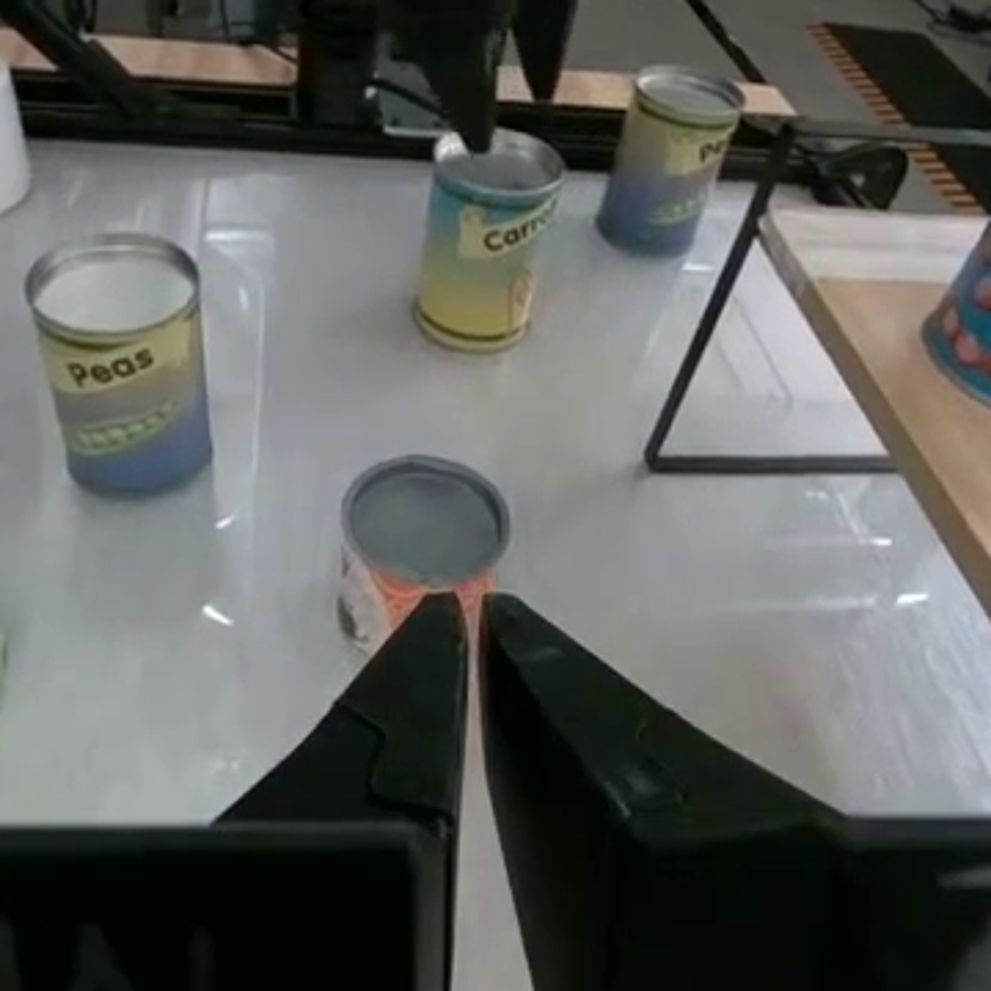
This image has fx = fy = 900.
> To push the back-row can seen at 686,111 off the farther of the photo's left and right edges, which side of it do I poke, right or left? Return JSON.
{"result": "right"}
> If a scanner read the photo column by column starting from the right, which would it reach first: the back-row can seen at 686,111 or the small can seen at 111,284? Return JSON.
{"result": "the back-row can"}
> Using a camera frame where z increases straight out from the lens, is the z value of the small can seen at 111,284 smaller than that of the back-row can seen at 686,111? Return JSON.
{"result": "yes"}
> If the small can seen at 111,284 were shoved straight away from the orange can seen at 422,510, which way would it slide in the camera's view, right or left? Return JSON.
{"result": "left"}
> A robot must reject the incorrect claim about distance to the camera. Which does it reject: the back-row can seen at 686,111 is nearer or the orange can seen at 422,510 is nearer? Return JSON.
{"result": "the back-row can is nearer"}
